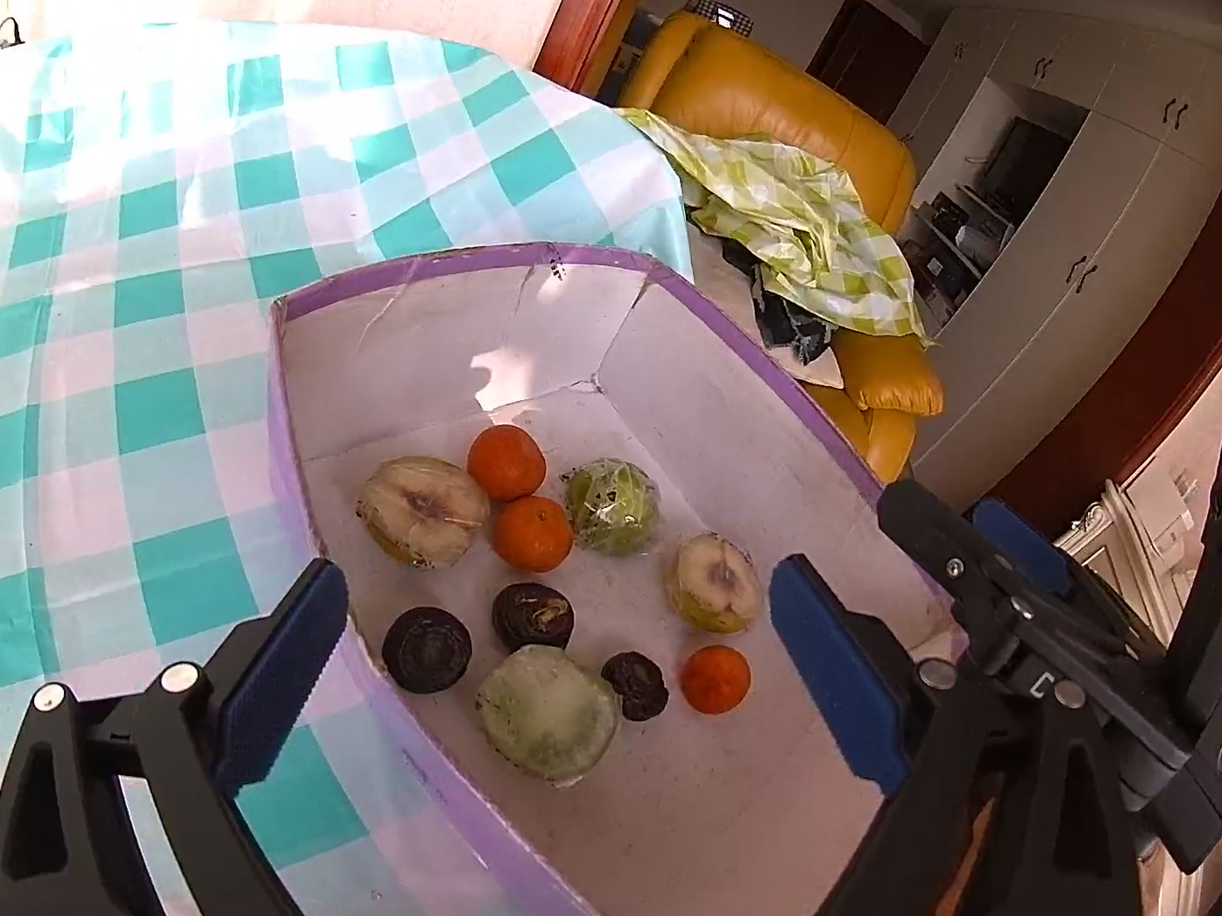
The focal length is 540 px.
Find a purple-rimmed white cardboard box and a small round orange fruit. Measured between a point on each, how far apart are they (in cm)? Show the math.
Purple-rimmed white cardboard box: at (705, 837), depth ~ 21.2 cm
Small round orange fruit: at (530, 529), depth ~ 27.3 cm
Offset across the image ~ 18.7 cm
Depth offset = 27.3 - 21.2 = 6.1 cm
Total distance = sqrt(offset across the image**2 + depth offset**2) = sqrt(18.7**2 + 6.1**2) = 19.7 cm
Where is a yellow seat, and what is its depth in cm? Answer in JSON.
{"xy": [701, 74], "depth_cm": 112.5}
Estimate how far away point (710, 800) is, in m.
0.228
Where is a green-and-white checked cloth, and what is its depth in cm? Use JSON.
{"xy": [141, 205], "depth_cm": 34.3}
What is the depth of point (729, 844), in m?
0.211
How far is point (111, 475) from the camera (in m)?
0.221
